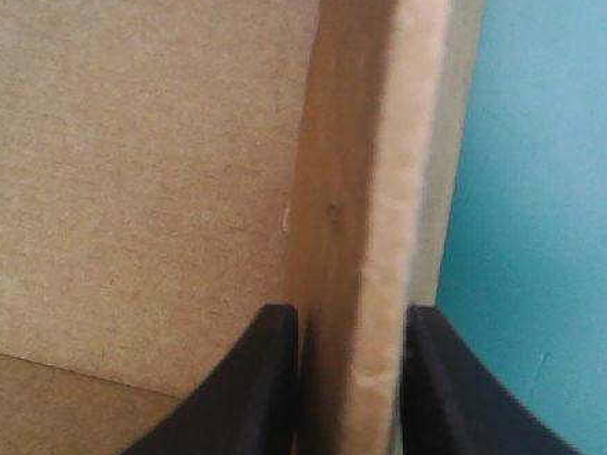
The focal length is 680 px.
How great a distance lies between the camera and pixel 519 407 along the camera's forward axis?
87 mm

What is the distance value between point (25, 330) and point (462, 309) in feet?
0.403

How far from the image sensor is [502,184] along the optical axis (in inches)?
7.60

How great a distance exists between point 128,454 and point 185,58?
12.4 centimetres

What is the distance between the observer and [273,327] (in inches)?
4.28

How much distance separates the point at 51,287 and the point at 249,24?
0.296ft

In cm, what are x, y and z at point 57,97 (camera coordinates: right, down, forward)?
(-6.6, -3.5, 18.7)

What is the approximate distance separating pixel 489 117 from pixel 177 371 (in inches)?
4.42

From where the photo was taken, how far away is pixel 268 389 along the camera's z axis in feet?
0.302

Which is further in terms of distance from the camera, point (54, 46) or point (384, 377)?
point (54, 46)

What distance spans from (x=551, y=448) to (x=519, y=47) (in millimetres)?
138

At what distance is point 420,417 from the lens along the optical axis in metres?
0.101

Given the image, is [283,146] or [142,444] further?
[283,146]

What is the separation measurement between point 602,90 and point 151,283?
136 millimetres

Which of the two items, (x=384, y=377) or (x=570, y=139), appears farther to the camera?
(x=570, y=139)

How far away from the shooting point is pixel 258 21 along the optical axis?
176mm

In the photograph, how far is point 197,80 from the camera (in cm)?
18.0

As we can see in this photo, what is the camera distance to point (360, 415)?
0.285 feet

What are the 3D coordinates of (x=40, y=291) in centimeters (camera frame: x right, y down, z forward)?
(-7.2, 1.7, 19.5)

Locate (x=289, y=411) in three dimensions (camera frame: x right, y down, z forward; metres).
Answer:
(-0.002, 0.029, 0.111)

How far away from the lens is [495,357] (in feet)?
0.651
